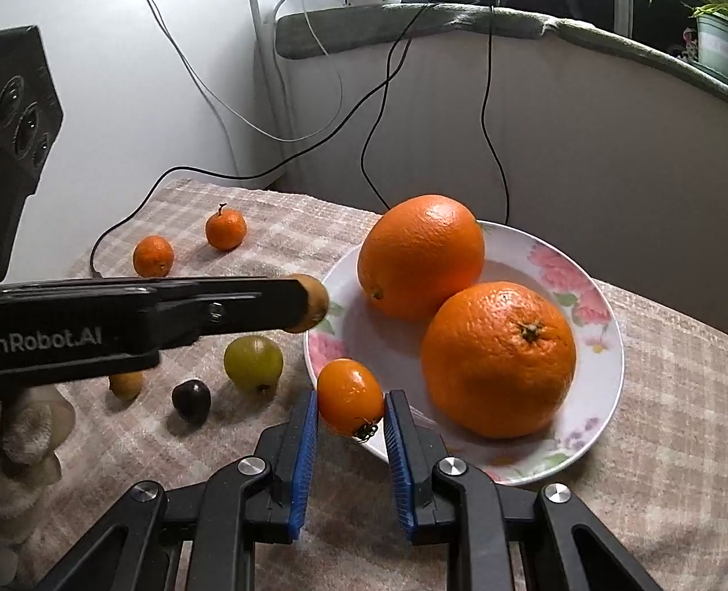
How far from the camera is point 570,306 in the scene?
0.627 ft

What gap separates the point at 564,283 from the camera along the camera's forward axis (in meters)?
0.200

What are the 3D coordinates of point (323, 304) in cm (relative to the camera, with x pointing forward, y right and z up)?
(14.1, -1.6, -0.4)

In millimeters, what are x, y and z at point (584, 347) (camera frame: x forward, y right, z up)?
(169, 125, -28)

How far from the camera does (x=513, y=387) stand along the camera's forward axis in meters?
0.127

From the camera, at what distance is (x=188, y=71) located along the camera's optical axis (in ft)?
1.321

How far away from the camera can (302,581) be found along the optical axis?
4.61 inches

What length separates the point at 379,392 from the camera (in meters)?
0.119

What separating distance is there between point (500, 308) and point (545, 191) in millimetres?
417

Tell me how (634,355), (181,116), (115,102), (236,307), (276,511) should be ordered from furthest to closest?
(181,116) → (115,102) → (634,355) → (236,307) → (276,511)

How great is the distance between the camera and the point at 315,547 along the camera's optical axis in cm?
13.0

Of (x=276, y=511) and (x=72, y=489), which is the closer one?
(x=276, y=511)

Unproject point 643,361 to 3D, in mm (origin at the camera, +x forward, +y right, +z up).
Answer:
(181, 191, -42)

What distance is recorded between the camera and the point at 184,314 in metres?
0.083

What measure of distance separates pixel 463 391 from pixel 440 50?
0.458 m

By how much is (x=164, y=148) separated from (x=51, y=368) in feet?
1.640

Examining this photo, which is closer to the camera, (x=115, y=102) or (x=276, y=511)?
(x=276, y=511)

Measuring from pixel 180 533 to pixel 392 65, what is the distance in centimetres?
55.1

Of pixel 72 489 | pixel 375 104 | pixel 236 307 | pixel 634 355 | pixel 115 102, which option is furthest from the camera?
pixel 375 104

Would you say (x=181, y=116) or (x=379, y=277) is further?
(x=181, y=116)

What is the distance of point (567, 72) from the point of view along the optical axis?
32.8 centimetres

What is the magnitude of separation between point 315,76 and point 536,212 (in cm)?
41.9

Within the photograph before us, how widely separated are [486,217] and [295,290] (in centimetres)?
49.3
